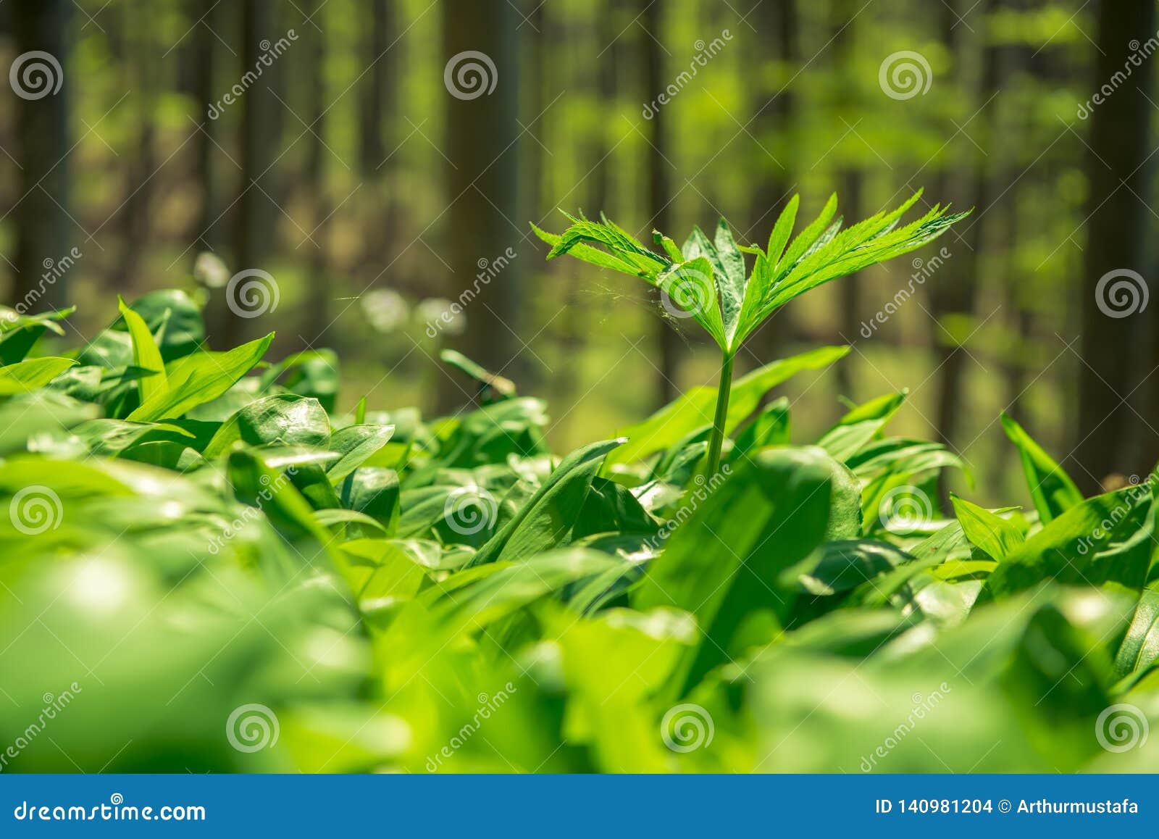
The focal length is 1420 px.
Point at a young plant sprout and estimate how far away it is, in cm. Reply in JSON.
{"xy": [730, 280], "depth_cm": 50.2}
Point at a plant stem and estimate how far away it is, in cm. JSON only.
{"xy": [720, 414], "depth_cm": 47.7}
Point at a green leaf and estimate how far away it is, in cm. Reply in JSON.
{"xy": [745, 552], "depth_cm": 40.4}
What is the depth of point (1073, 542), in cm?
43.3
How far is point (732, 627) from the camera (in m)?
0.396
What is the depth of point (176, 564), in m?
0.353
